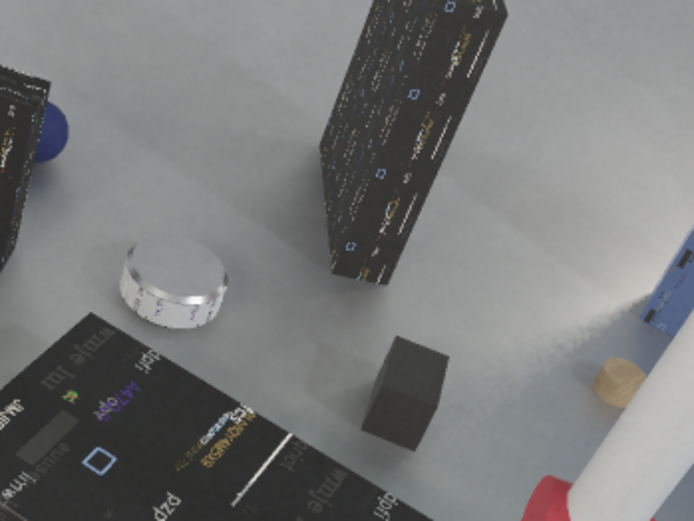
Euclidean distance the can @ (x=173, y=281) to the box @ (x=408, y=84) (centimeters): 24.4
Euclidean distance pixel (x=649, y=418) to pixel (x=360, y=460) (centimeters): 37.2
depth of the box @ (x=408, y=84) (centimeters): 110.2
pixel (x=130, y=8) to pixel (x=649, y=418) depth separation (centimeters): 76.3
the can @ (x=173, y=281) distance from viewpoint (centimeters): 108.1
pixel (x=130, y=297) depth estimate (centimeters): 108.3
